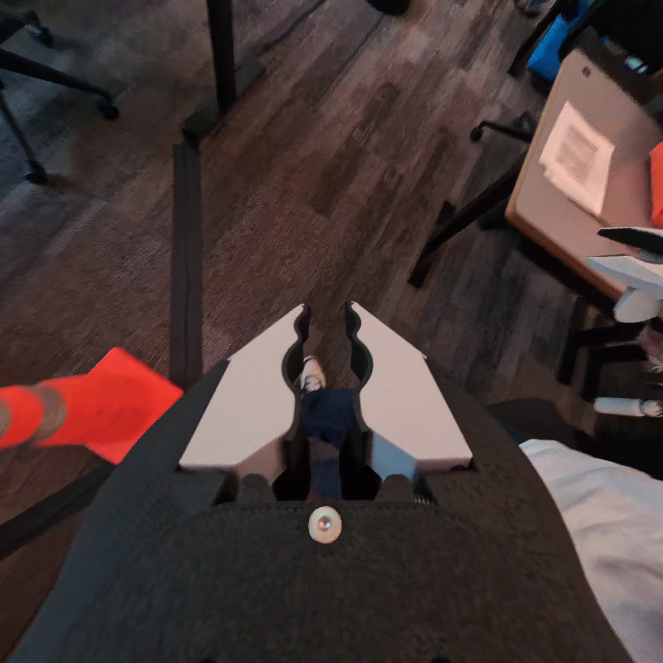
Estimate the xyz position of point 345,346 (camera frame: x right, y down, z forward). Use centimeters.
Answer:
(6.4, 6.7, 126.5)

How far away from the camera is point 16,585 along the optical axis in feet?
2.770

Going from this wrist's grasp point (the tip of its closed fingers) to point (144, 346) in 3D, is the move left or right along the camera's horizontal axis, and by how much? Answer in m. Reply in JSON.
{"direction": "left", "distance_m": 0.705}

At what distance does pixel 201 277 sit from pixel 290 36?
4.673 ft

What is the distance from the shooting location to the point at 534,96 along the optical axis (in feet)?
6.429

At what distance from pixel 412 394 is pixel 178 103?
1.718 m

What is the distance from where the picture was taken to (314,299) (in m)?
1.264

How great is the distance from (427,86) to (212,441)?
2.309 meters

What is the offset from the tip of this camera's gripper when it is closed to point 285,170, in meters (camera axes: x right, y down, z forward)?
(-0.220, -0.758, 1.184)

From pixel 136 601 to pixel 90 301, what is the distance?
131.9 centimetres

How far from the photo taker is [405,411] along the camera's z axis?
0.076 meters

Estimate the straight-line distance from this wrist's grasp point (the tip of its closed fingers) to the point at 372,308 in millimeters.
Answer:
1204

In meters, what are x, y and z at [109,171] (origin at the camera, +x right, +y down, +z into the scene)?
(-0.894, -0.647, 1.123)

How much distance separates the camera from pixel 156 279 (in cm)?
110.1

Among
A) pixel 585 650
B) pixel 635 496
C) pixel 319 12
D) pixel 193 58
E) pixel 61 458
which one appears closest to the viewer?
pixel 585 650

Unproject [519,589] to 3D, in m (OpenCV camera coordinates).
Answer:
(0.029, 0.039, 0.043)

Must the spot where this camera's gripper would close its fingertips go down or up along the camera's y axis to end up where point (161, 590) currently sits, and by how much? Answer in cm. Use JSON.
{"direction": "down", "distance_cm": 5.4}

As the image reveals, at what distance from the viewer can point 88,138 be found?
112.1 cm

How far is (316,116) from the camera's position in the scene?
143.7 centimetres

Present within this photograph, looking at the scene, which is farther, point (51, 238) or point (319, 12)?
point (319, 12)

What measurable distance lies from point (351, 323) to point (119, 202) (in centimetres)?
140.2

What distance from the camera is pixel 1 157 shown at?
3.378 ft

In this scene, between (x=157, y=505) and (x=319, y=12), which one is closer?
(x=157, y=505)

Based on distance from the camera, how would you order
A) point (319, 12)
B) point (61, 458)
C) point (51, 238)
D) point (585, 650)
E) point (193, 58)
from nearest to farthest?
point (585, 650) < point (61, 458) < point (51, 238) < point (193, 58) < point (319, 12)

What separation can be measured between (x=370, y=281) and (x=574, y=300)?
1353 mm

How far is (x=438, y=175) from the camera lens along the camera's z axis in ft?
5.221

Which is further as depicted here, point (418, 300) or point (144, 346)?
point (418, 300)
